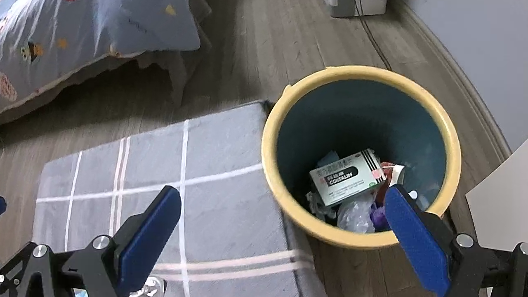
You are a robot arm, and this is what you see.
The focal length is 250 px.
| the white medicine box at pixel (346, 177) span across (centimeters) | 7 |
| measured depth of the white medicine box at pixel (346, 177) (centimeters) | 43 |
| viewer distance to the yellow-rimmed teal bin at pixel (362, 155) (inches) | 18 |
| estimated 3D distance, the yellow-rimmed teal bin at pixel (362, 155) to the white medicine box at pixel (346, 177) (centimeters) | 6 |
